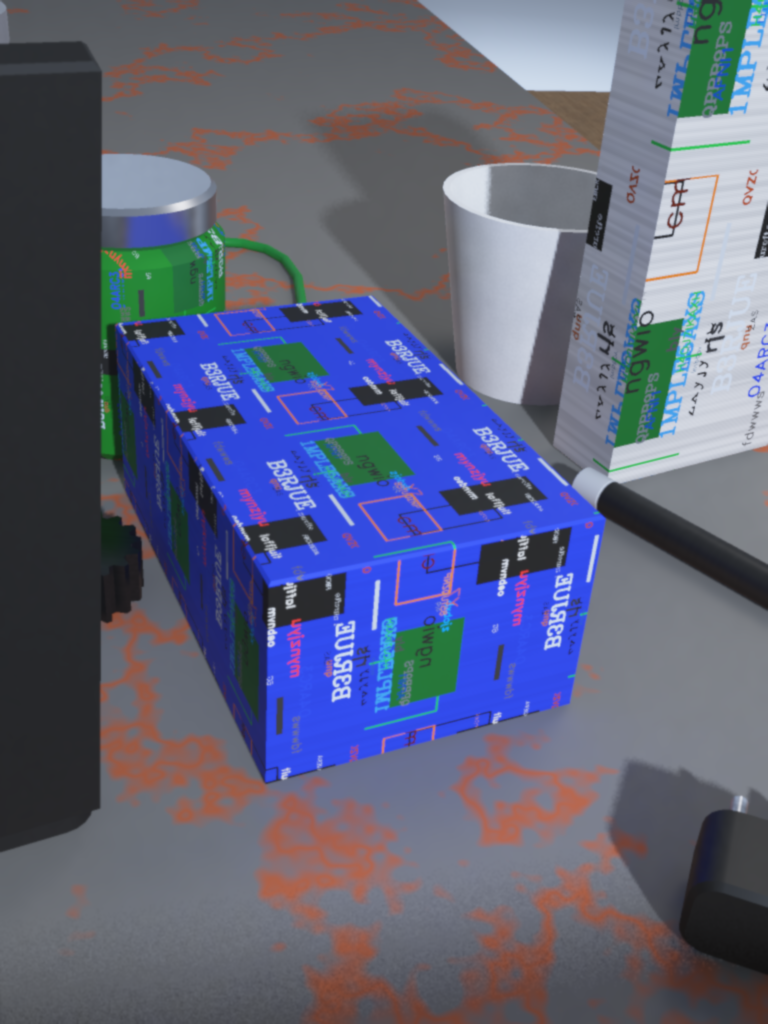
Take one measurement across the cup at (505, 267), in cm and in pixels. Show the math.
Physical size ≈ 10.7 cm
Endpoints: (485, 394), (522, 163)
Size in pixels = √((522 - 485)² + (394 - 163)²) = 234 px
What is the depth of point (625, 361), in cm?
43.6
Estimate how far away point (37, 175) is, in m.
0.17
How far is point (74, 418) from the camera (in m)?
0.21
